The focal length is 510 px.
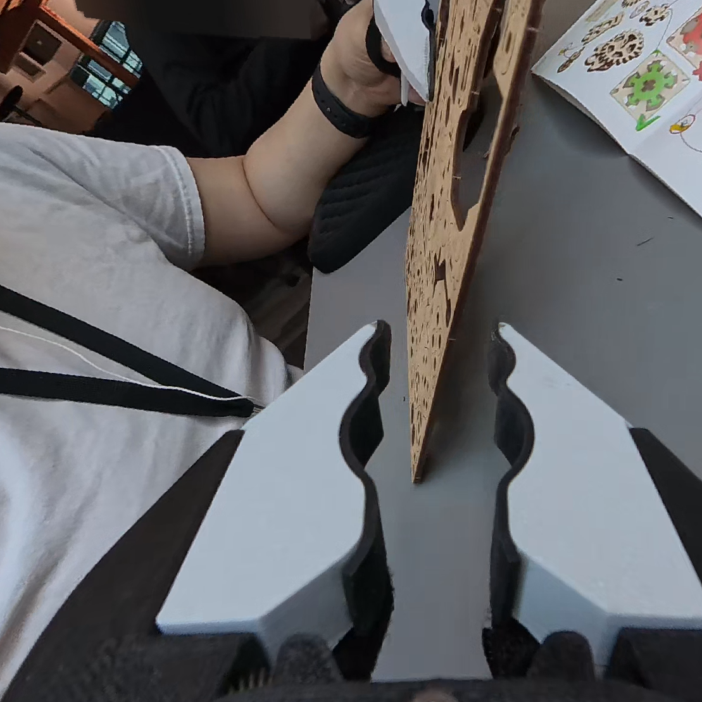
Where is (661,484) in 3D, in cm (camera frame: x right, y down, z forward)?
(5.0, 2.2, 7.3)

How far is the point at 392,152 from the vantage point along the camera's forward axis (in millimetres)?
393

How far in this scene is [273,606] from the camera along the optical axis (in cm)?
6.6

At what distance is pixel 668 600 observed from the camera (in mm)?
58

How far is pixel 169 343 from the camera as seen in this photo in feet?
1.301

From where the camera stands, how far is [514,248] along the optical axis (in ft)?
0.806

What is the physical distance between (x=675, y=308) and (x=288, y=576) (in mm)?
153

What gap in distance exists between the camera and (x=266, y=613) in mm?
66

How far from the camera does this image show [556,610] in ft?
0.205

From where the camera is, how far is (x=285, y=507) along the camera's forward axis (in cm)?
8.1

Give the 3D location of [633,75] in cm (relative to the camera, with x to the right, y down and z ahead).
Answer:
(12.7, -12.3, 21.3)

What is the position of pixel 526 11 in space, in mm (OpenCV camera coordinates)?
(33, -63, 92)

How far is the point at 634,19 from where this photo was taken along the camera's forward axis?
0.751 ft
